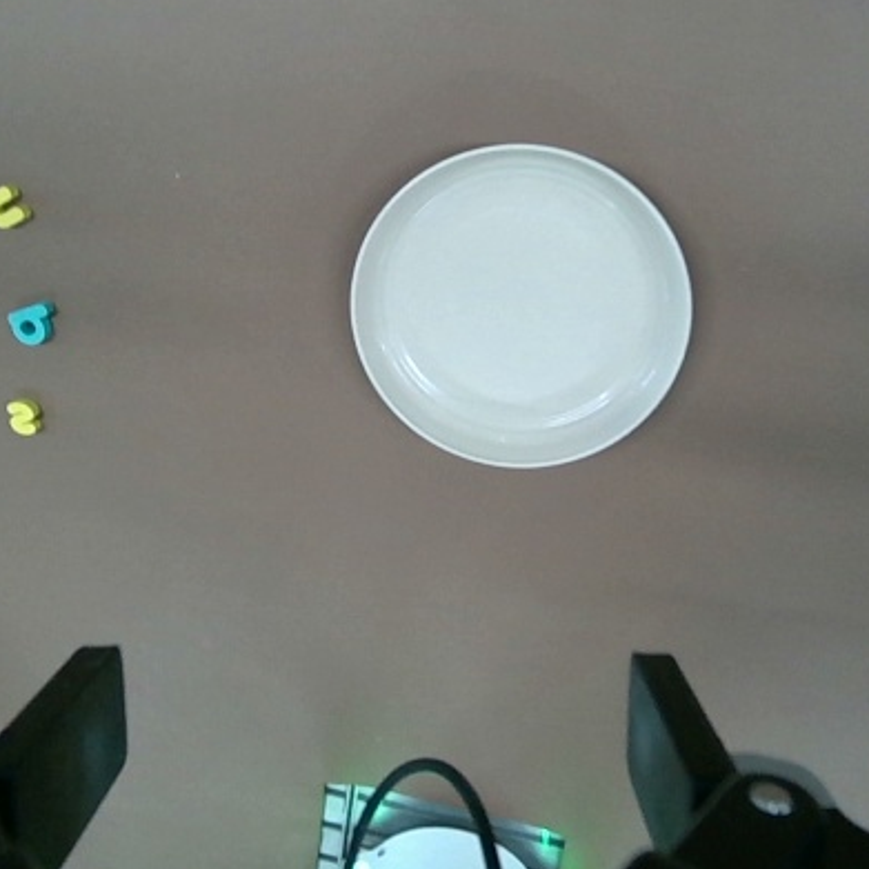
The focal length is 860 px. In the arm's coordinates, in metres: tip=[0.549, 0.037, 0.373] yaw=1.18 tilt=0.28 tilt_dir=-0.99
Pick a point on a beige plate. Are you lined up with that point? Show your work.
Beige plate: at (523, 303)
Spot straight below the gripper: (517, 248)
Gap right in the image ≈ 0.004 m
Gap up in the image ≈ -0.034 m
Image right, in the arm's axes = (cos(yaw), sin(yaw)) = (cos(1.18), sin(1.18)) = (0.381, 0.925)
Image up, in the arm's axes = (-sin(yaw), cos(yaw)) = (-0.925, 0.381)
Move = gap right · image right + gap up · image up = 0.004 · (0.381, 0.925) + (-0.034) · (-0.925, 0.381) = (0.033, -0.009) m
Target = tip + move = (0.549, 0.037) + (0.033, -0.009) = (0.582, 0.028) m
Length of the move = √(0.033² + (-0.009)²) = 0.034 m
Lined up (within 0.02 m)? 0.034 ≥ 0.02, so no
